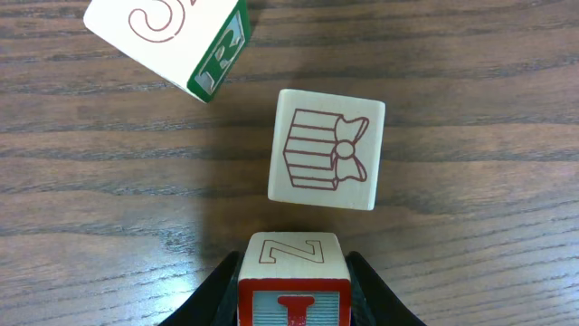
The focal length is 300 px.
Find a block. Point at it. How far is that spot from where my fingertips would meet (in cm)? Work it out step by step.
Where the fingertips would meet: at (288, 267), depth ≈ 9.5 cm
Block: at (324, 166), depth ≈ 7.9 cm
Ahead = object depth - fingertip depth = 7.9 - 9.5 = -1.6 cm
Right of the fingertips ≈ 1.0 cm
Down from the fingertips ≈ -3.3 cm
Distance = sqrt(ahead^2 + right^2 + down^2) = sqrt((-1.6)^2 + 1.0^2 + (-3.3)^2) = 3.8 cm
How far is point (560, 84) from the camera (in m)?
0.116
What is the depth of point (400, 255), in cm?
11.3
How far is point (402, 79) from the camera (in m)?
0.110
